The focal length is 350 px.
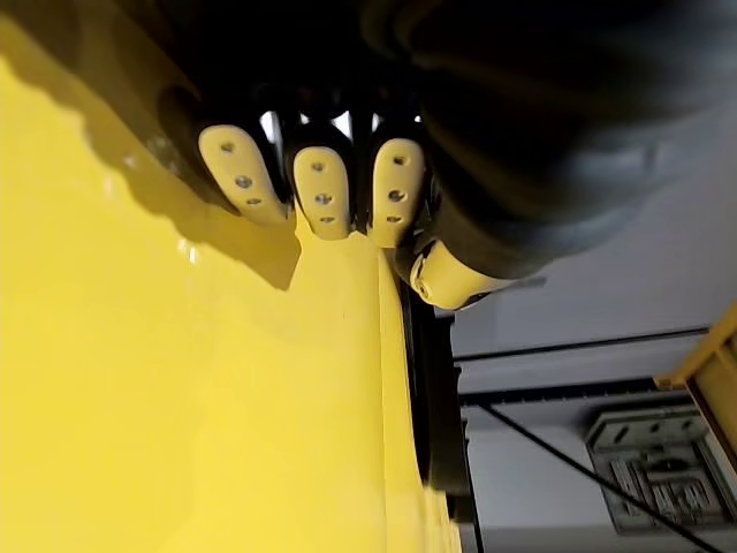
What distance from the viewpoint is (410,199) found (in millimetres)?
92

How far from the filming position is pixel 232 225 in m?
0.096

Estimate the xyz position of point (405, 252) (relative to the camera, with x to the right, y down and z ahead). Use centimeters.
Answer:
(0.8, -1.1, 10.9)

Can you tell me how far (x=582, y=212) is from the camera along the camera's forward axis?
0.188 feet

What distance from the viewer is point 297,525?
102 millimetres

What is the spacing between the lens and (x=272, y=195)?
9.8 cm

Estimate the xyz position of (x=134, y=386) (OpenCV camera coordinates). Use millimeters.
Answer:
(-45, 18, 64)

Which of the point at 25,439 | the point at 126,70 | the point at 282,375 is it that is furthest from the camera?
the point at 282,375

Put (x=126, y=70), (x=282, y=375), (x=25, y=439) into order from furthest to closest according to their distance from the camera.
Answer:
(x=282, y=375) → (x=126, y=70) → (x=25, y=439)

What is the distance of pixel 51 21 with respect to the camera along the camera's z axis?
57 millimetres

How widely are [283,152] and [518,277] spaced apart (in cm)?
6.6

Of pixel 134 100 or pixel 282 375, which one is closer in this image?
pixel 134 100

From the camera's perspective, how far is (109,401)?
0.196ft

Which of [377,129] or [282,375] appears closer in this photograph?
[377,129]

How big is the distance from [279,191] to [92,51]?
46 millimetres

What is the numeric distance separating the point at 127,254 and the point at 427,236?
6.8cm

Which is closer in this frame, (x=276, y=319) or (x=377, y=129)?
(x=377, y=129)

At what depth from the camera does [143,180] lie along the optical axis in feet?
0.241

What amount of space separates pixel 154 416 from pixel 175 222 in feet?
0.137

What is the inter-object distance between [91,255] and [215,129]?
0.037m

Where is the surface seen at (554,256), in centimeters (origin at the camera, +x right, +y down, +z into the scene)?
(3.7, -0.6, 7.3)

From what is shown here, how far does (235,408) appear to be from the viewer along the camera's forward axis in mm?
86

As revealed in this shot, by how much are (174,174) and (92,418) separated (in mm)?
53
